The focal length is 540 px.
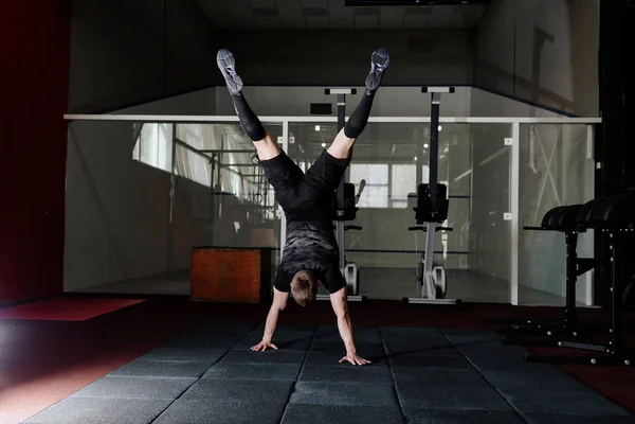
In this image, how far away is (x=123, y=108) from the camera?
7723 mm

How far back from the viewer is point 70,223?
22.6 ft

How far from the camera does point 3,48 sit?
213 inches

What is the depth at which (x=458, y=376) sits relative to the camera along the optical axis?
3195 mm

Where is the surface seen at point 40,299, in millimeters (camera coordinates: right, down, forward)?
(-3215, 1014, 6293)

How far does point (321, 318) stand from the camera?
5.40 m

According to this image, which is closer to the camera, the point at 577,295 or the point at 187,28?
the point at 577,295

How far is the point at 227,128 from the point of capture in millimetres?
7668

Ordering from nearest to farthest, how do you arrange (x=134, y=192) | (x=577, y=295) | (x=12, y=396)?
(x=12, y=396)
(x=577, y=295)
(x=134, y=192)

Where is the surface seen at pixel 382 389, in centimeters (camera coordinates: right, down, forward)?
(35, 95, 290)

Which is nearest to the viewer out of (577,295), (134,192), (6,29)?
(6,29)

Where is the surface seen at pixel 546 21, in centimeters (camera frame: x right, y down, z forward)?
(316, -262, 748)

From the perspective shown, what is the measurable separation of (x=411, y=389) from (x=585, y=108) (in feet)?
16.9

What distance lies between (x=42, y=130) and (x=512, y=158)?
560 cm

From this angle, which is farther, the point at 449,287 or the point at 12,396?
the point at 449,287

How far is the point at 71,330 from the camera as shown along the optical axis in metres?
4.56

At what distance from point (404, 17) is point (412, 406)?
768 cm

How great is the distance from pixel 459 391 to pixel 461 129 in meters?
5.60

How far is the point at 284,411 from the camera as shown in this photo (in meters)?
2.48

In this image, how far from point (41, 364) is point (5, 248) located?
2.66 metres

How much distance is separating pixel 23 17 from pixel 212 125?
108 inches

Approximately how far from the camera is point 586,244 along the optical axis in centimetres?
642

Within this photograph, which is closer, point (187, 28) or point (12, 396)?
point (12, 396)
